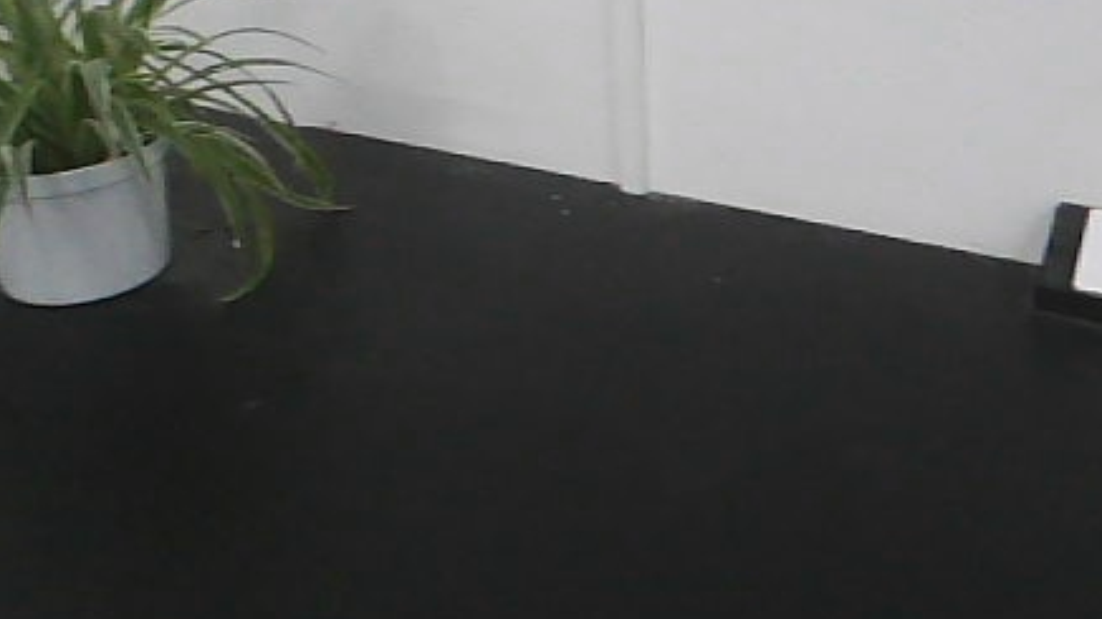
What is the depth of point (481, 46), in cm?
133.2
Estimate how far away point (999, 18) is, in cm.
109.2
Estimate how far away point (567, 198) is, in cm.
133.2
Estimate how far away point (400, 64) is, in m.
1.389
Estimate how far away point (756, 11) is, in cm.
119.2
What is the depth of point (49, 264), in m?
1.064
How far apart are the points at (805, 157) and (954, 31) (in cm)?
19.9
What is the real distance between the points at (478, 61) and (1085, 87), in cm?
63.7
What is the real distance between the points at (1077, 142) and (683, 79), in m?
0.392
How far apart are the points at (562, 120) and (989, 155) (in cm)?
45.9
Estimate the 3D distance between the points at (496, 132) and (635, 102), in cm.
18.6
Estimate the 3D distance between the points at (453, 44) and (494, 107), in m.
0.080
